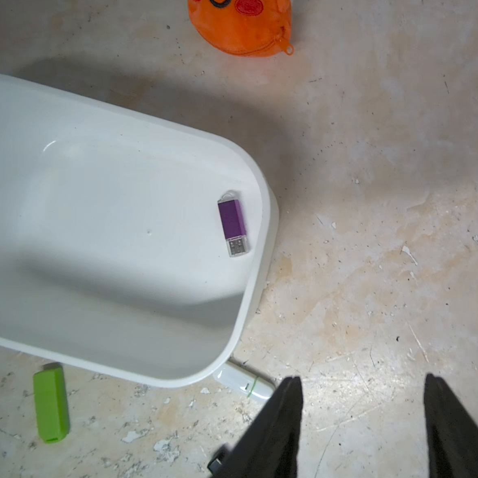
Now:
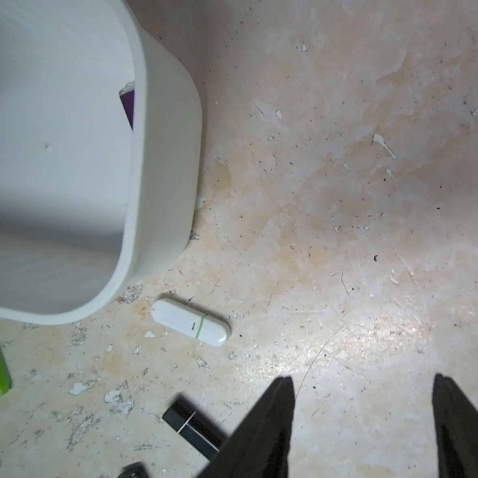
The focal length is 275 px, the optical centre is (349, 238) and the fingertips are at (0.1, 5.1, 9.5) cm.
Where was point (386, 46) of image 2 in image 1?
[415, 186]
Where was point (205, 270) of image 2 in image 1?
[261, 339]
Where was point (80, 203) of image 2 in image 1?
[167, 278]
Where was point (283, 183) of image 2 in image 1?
[332, 275]
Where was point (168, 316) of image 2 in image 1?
[225, 376]
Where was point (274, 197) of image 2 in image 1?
[323, 286]
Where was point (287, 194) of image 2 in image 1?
[334, 284]
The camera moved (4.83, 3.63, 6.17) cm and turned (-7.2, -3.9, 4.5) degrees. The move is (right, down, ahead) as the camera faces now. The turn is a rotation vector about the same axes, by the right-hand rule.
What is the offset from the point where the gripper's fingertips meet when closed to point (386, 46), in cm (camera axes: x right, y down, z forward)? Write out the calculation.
In image 1: (415, 186)
Lens distortion: small, but non-square pixels can throw off triangulation
Depth ~ 17.9 cm
Right of the camera ~ 2.3 cm
Down from the camera ~ -11.7 cm
From the fingertips = (right, down, depth) - fingertips = (2.3, -11.7, 17.9) - (0.1, 5.1, 9.5) = (2.2, -16.8, 8.4) cm
Between the fingers? no
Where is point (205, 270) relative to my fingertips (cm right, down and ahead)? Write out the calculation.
In image 1: (261, 339)
Lens distortion: small
With the camera's turn undone = (261, 339) rotated by (7.2, 3.9, -4.5) degrees = (290, 305)
Shift in x = 290 - 205 = 85 px
Pixels from centre = 290 - 349 = -59 px
Depth = (focal length * move right - pixels from centre * move ahead) / shift = (275 * 4.83 - (-59) * 6.17) / 85 = (1328.25 - (-364.03)) / 85 = 1692.28 / 85 = 19.9 cm
Right of the camera = (x - centre x) * depth / focal length = (205 - 349) * 19.9 / 275 = -10.4 cm
Down from the camera = (y - centre y) * depth / focal length = (270 - 238) * 19.9 / 275 = 2.3 cm
From the fingertips = (right, down, depth) - fingertips = (-10.4, 2.3, 19.9) - (0.1, 5.1, 9.5) = (-10.5, -2.8, 10.4) cm
Between the fingers? no
